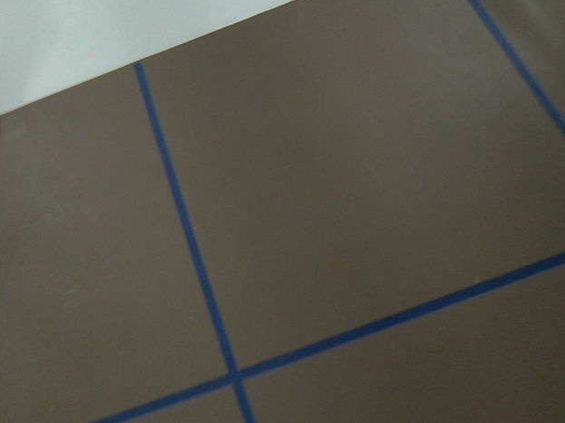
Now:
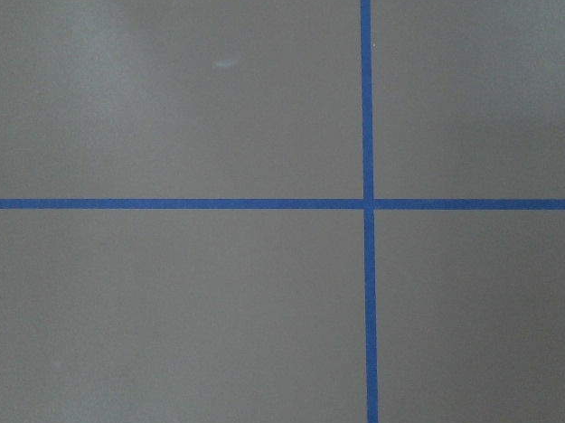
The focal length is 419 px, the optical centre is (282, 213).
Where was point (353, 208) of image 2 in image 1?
[221, 387]
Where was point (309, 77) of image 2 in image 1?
[148, 274]
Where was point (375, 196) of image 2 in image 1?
[238, 367]
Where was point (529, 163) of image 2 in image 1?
[367, 282]
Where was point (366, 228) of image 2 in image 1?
[240, 403]
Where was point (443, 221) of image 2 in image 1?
[309, 370]
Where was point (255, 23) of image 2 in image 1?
[89, 242]
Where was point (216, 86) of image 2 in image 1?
[68, 312]
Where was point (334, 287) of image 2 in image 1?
out of view
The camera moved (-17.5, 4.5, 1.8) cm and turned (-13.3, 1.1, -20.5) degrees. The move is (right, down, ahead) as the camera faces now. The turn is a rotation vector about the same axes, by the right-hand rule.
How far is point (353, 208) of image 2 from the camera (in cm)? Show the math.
Match in image 1: (221, 387)
Lens distortion: small
With the camera's turn undone = (221, 387) rotated by (13.3, -1.1, 20.5) degrees = (179, 252)
Disparity in x = 179 - 353 = -174 px
Pixels from centre = 179 - 282 = -103 px
Depth = (focal length * move right - pixels from centre * move ahead) / disparity = (419 * (-17.5) - (-103) * 1.8) / (-174) = (-7332.5 - (-185.4)) / (-174) = -7147.1 / (-174) = 41.1 cm
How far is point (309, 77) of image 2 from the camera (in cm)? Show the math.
Match in image 1: (148, 274)
Lens distortion: small
With the camera's turn undone = (148, 274) rotated by (13.3, -1.1, 20.5) degrees = (143, 125)
Disparity in x = 143 - 309 = -166 px
Pixels from centre = 143 - 282 = -139 px
Depth = (focal length * move right - pixels from centre * move ahead) / disparity = (419 * (-17.5) - (-139) * 1.8) / (-166) = (-7332.5 - (-250.2)) / (-166) = -7082.3 / (-166) = 42.7 cm
